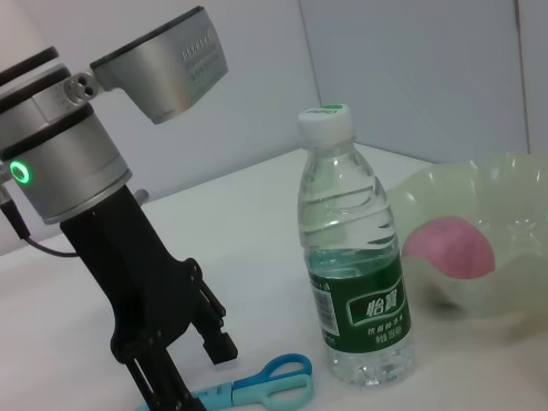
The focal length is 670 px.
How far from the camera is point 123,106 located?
2.813 feet

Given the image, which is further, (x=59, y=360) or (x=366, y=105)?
(x=366, y=105)

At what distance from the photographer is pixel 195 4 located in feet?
2.84

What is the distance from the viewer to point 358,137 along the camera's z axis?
919 millimetres

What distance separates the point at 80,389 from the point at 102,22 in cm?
48.0

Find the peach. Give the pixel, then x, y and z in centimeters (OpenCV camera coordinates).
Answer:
[446, 248], at (12.1, 3.0, 46.6)

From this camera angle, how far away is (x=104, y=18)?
32.27 inches

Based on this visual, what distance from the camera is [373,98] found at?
2.781 feet

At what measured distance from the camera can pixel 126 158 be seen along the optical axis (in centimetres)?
87.5

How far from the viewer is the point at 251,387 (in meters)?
0.44

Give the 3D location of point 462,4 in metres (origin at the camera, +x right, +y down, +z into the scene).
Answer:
(0.184, -0.196, 0.648)

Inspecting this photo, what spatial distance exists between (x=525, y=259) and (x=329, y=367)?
14.8 centimetres

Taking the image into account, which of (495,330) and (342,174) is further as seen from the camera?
(495,330)

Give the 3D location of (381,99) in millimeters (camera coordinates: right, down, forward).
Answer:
(134, -133, 833)

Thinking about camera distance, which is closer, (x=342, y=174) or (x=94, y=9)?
(x=342, y=174)

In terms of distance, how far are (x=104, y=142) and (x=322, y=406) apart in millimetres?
207

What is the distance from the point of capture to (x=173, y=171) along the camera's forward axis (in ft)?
2.98

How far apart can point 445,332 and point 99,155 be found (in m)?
0.26
